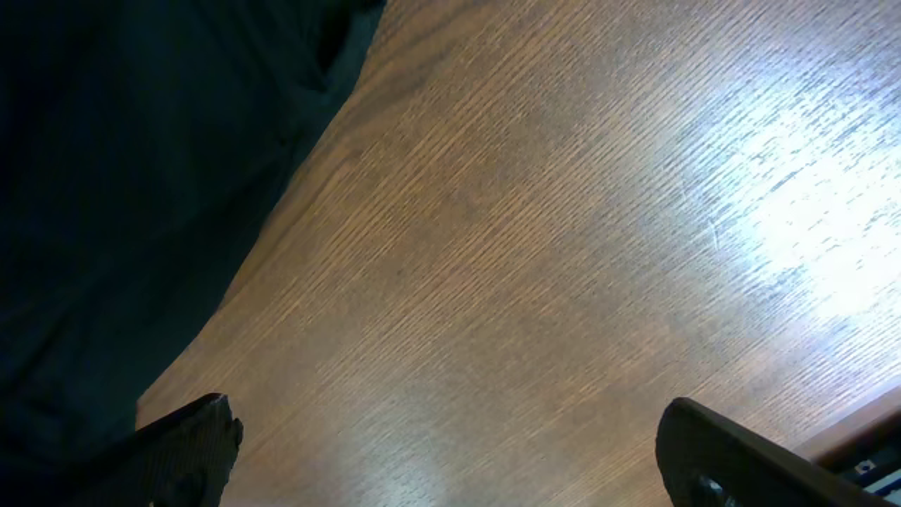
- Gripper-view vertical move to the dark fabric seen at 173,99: up
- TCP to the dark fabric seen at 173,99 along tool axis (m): 0.14
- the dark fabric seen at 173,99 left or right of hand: left
